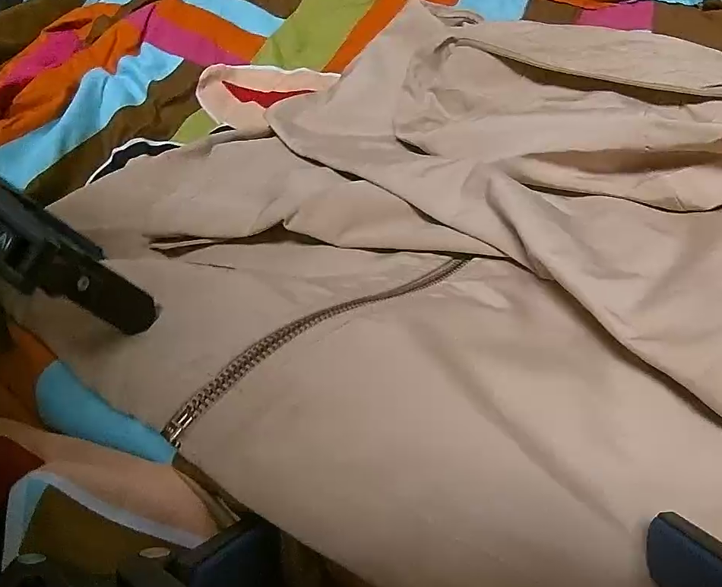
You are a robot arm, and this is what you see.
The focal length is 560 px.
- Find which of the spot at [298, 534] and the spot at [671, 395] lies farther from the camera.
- the spot at [671, 395]
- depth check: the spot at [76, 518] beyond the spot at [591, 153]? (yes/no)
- no
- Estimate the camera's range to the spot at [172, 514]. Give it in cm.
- 13.4 centimeters
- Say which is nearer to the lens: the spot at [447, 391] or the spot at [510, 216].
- the spot at [447, 391]
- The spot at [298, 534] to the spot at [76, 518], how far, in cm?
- 5.7 centimeters
